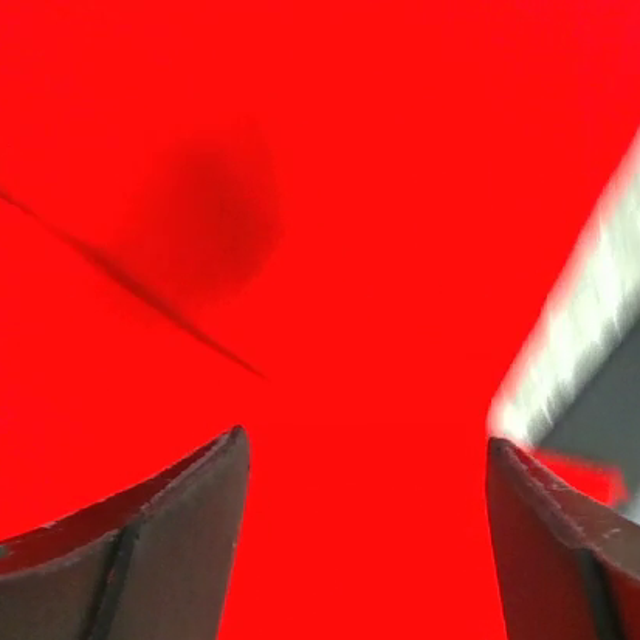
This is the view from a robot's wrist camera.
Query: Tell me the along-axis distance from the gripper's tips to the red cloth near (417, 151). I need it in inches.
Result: That'd be 7.1in.
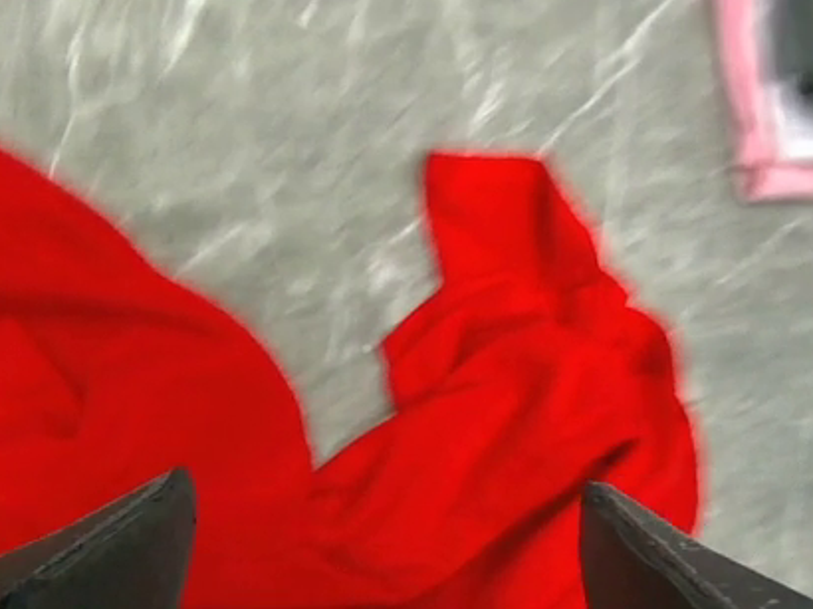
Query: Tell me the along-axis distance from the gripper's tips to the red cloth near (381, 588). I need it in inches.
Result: That'd be 2.4in.
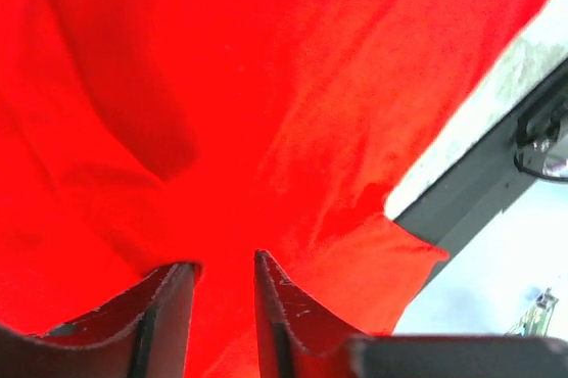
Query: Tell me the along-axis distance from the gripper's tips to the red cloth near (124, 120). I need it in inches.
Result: That'd be 1.8in.
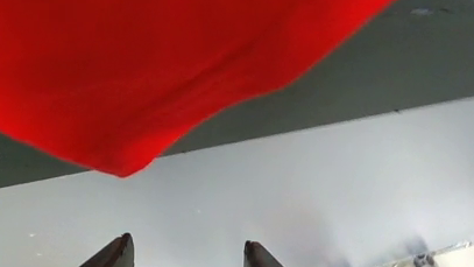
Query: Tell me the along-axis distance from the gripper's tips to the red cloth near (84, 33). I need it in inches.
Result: That'd be 0.2in.
